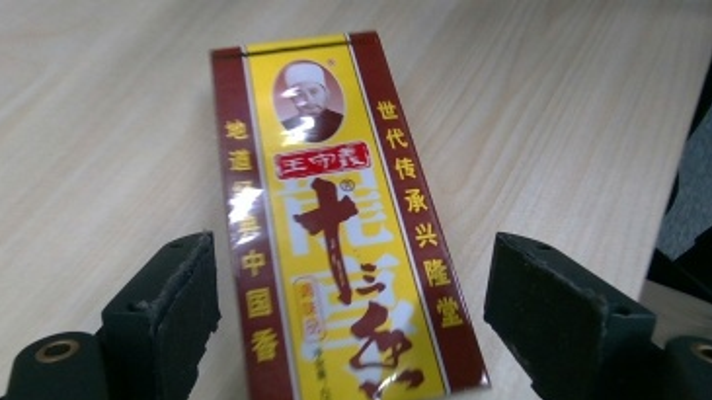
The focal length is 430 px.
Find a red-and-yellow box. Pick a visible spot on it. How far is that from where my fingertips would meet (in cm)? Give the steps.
Where the fingertips would meet: pixel (352, 262), depth ≈ 11.4 cm
Red-and-yellow box: pixel (359, 342), depth ≈ 10.5 cm
Forward = object depth - fingertip depth = 10.5 - 11.4 = -0.9 cm
Right of the fingertips ≈ 0.1 cm
Down from the fingertips ≈ 1.9 cm
Total distance = √(forward² + right² + down²) = √((-0.9)² + 0.1² + 1.9²) = 2.1 cm
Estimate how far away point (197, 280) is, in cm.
8.2
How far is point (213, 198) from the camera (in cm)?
14.8
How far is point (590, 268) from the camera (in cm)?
14.1
